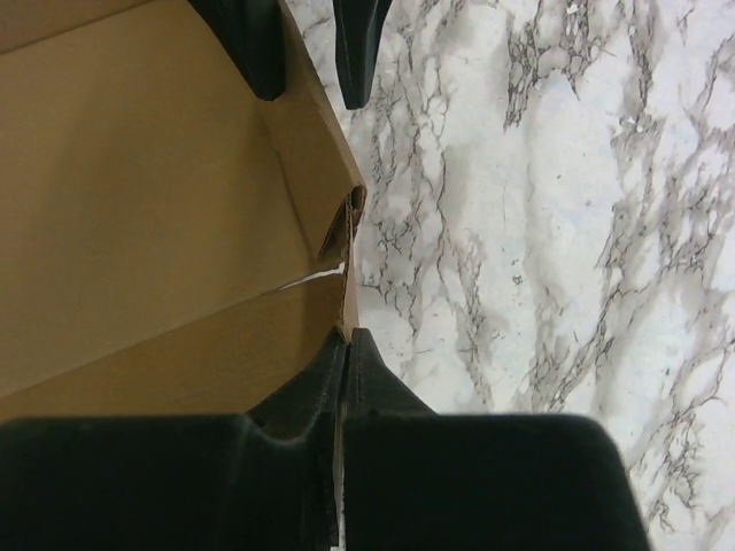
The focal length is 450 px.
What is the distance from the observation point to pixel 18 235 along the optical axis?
21.3 centimetres

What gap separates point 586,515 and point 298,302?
6.86 inches

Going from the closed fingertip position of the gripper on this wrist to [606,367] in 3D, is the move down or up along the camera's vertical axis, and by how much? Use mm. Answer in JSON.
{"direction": "down", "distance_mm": 48}

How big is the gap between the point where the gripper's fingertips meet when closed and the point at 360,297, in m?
0.151

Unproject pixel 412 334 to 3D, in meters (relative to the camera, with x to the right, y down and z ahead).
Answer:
(0.029, 0.038, 0.310)

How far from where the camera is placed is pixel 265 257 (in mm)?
206

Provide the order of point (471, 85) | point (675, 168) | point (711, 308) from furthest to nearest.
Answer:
point (711, 308) > point (675, 168) > point (471, 85)

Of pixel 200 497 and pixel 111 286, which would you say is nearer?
pixel 200 497

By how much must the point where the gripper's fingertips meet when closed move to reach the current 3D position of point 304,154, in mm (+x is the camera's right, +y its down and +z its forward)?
(-20, -68, 27)

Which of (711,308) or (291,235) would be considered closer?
(291,235)

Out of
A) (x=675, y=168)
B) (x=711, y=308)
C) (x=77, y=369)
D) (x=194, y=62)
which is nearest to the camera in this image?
(x=77, y=369)

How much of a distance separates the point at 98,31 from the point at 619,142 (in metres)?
0.330

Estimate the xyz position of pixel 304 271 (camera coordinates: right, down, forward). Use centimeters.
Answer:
(-3.0, -0.3, 20.2)

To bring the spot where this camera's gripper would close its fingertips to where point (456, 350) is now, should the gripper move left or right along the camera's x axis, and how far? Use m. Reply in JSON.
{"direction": "right", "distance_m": 0.066}

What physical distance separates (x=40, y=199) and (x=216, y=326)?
111 mm

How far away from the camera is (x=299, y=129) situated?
174 millimetres

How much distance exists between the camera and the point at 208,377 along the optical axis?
190mm

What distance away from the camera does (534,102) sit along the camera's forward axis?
11.92 inches

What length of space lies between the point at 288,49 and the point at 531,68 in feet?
0.662

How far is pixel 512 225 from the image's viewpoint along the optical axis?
312mm

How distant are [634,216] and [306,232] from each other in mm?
256

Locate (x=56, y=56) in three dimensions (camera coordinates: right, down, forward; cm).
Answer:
(-16.0, -11.3, 22.6)

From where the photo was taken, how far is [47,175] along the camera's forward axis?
0.218 m

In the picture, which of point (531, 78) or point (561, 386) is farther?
point (561, 386)

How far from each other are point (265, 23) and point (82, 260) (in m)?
0.142

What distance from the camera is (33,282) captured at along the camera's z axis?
0.689ft

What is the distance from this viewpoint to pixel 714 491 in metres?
0.375
